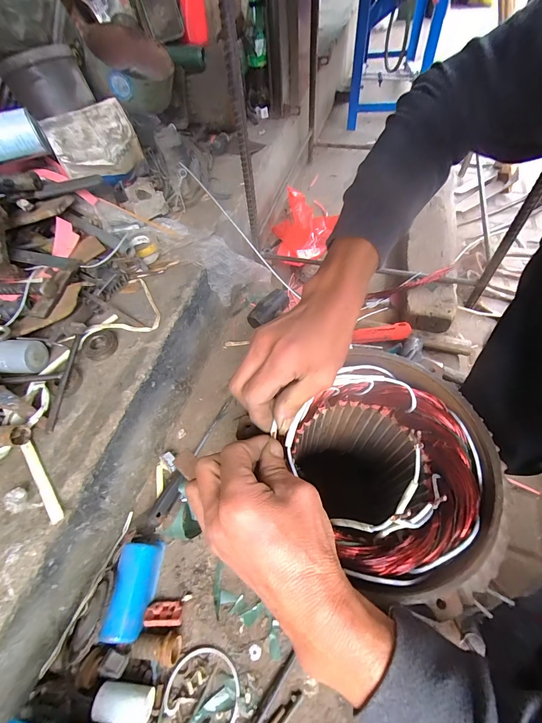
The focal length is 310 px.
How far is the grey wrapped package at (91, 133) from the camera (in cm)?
59.5
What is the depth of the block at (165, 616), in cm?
44.0
